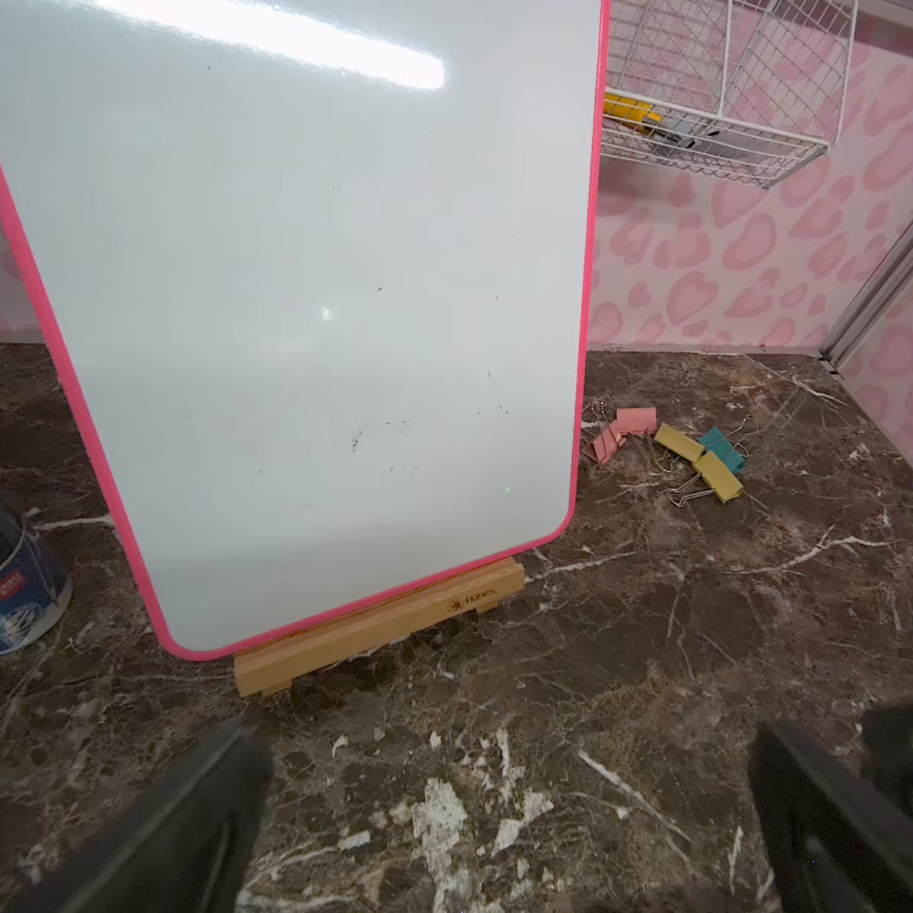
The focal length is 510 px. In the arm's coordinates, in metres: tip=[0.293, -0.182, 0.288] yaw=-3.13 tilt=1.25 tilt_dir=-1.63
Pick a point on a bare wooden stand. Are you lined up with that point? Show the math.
Bare wooden stand: at (315, 648)
Where the gripper would land if lowered straight down: (409, 909)
Gap right in the picture ≈ -0.075 m
Gap up in the picture ≈ 0.107 m
Picture right, in the arm's axes = (cos(yaw), sin(yaw)) = (cos(-3.13), sin(-3.13)) = (-1.000, -0.012)
Picture up, in the arm's axes = (-sin(yaw), cos(yaw)) = (0.012, -1.000)
Move = gap right × picture right + gap up × picture up = -0.075 × (-1.000, -0.012) + 0.107 × (0.012, -1.000) = (0.076, -0.106) m
Goal = tip + move = (0.293, -0.182) + (0.076, -0.106) = (0.369, -0.288) m
Distance to move = √(0.076² + (-0.106)²) = 0.130 m
Lined up (within 0.02 m)? 0.130 ≥ 0.02, so no
